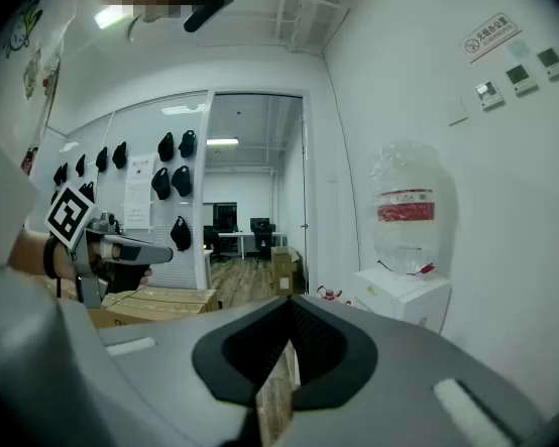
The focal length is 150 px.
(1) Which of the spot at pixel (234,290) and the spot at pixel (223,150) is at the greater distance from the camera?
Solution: spot at pixel (223,150)
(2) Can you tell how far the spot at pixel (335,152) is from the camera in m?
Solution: 1.23
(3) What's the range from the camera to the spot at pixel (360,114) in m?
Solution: 0.83
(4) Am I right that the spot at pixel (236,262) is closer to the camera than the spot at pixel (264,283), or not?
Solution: no
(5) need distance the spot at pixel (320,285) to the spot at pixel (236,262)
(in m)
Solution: 3.26
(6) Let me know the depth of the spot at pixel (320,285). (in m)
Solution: 1.23
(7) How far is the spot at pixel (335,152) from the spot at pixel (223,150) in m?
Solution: 3.94
